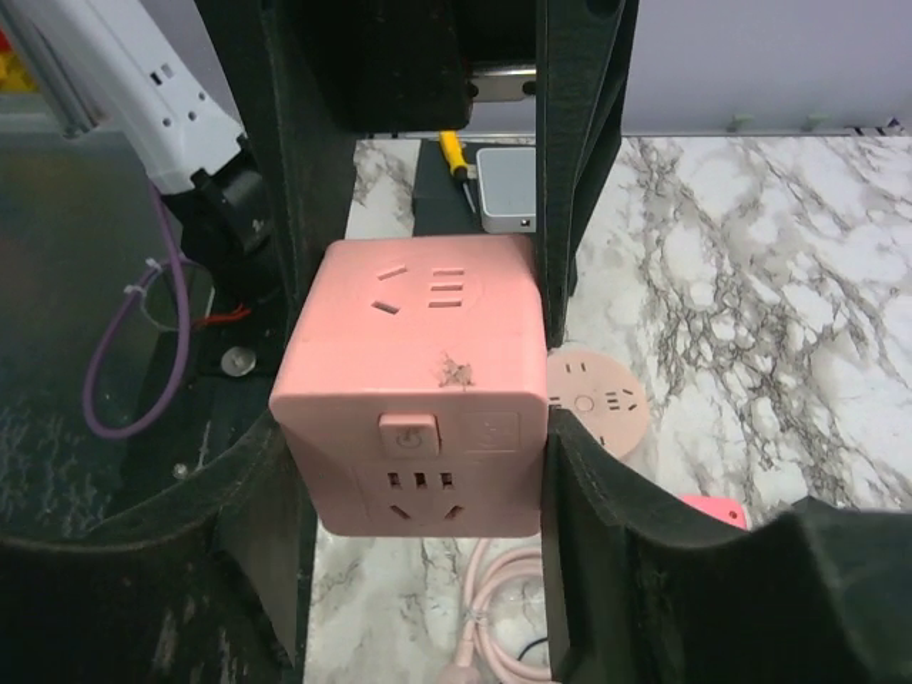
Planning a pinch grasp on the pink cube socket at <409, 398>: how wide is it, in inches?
2.2 in
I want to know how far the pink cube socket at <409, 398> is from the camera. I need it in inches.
4.5 in
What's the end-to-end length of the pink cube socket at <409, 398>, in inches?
3.1 in
